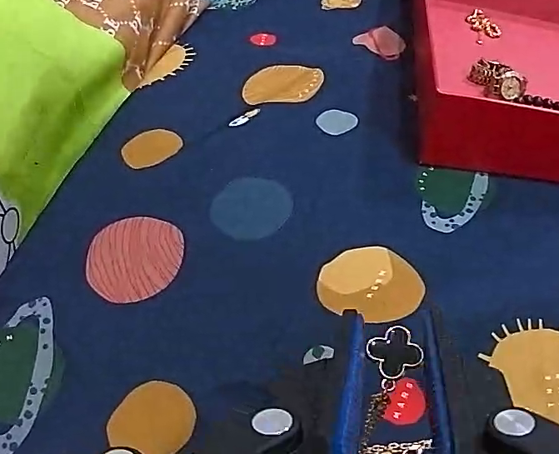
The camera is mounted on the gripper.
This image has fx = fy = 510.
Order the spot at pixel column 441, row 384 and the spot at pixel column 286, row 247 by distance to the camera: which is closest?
spot at pixel column 441, row 384
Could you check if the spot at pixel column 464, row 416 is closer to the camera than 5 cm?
no
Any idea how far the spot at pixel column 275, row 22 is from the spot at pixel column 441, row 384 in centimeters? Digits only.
35.3
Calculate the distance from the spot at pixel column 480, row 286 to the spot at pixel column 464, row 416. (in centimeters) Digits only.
15.4
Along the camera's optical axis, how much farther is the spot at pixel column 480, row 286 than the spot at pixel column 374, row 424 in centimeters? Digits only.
4.0
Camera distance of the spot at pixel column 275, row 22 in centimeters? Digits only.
38.5
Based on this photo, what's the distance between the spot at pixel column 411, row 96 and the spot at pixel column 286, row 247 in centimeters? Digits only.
14.7
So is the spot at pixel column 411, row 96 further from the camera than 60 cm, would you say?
no
